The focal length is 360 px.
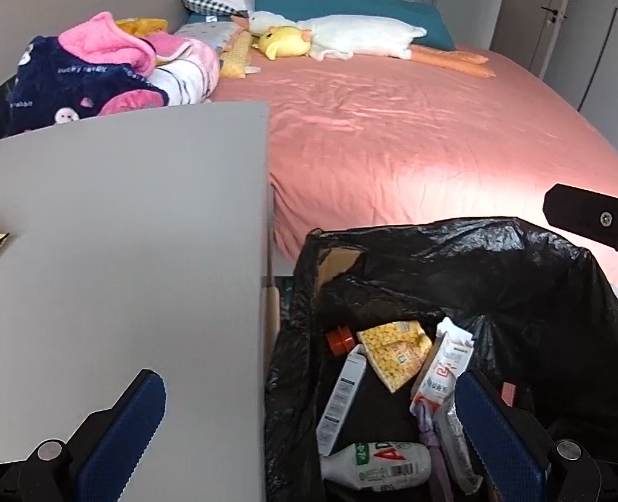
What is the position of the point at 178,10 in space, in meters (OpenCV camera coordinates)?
(-0.615, -1.162, 1.358)

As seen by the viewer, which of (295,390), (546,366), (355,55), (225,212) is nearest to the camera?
(225,212)

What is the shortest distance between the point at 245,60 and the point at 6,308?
1.248m

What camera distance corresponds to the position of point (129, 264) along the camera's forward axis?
207 millimetres

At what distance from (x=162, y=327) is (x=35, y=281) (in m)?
0.109

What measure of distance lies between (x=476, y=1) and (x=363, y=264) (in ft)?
14.020

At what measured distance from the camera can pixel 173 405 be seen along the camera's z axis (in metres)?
0.152

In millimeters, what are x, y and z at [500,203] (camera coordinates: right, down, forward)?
(498, -133, 845)

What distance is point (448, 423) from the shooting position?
380mm

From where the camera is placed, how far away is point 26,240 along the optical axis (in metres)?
0.216

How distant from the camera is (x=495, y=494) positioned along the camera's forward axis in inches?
12.82

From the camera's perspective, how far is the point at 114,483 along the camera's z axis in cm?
6.3

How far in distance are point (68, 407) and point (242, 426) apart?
95 millimetres

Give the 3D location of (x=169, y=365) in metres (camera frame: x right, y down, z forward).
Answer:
(-0.071, 0.057, 0.166)

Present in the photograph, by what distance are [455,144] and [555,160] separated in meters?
0.377

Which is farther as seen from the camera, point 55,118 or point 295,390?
point 55,118

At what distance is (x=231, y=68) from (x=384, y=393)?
111.4 centimetres

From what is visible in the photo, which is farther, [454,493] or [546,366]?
[546,366]

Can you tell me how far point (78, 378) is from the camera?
154 mm

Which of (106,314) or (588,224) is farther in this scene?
(106,314)

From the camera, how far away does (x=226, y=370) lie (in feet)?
0.548

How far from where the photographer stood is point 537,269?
0.392m

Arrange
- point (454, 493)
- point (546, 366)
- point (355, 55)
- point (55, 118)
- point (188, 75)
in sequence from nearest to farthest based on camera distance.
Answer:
1. point (454, 493)
2. point (546, 366)
3. point (55, 118)
4. point (188, 75)
5. point (355, 55)
